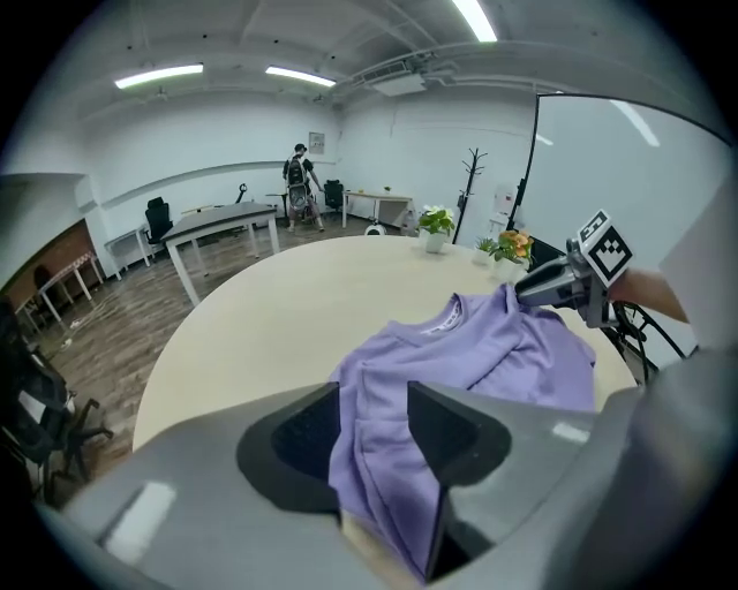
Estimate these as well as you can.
For this photo, is the point at (234,339) or the point at (322,146) closer to the camera? point at (234,339)
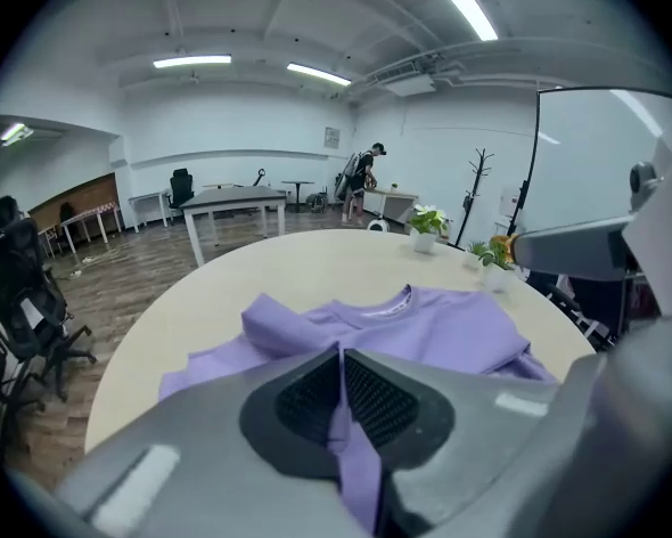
For this photo, is the point at (287,116) or the point at (280,286) closer to the camera? point at (280,286)
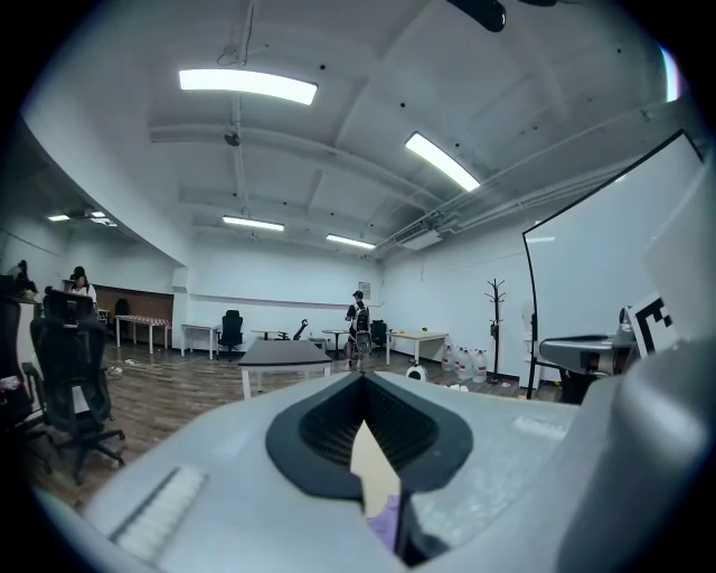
For this photo, is the point at (399,150) or the point at (319,345) closer to the camera? point at (399,150)
